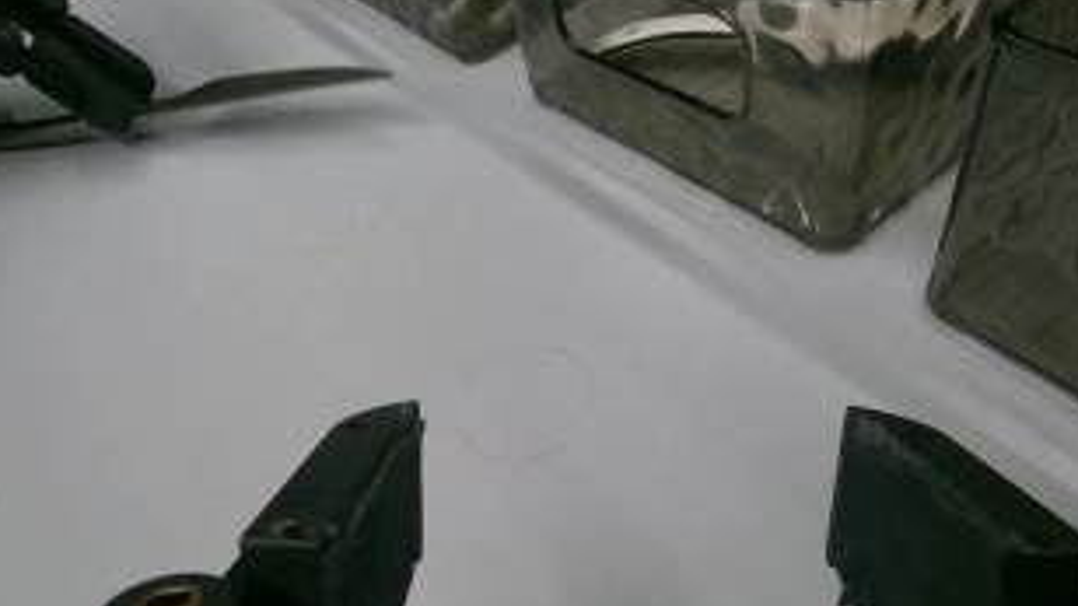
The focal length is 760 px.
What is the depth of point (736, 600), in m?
0.164
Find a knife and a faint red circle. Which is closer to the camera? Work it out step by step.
Knife: at (267, 89), depth: about 34.4 cm
Faint red circle: at (519, 408), depth: about 20.8 cm
Comparison: 20.8 < 34.4
Closer: faint red circle
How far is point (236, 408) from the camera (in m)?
0.230
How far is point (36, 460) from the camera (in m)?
0.233
